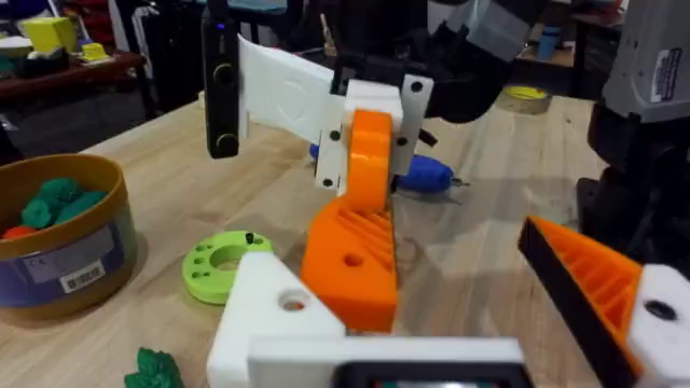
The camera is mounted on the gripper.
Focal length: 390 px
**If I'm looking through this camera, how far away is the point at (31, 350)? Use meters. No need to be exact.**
~0.32 m

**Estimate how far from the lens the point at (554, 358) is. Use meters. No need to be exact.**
~0.32 m

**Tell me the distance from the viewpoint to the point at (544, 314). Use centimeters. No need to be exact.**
~36 cm

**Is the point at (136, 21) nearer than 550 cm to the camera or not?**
yes

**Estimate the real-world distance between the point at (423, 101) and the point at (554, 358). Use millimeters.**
~239 mm

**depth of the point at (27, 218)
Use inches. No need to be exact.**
~14 in

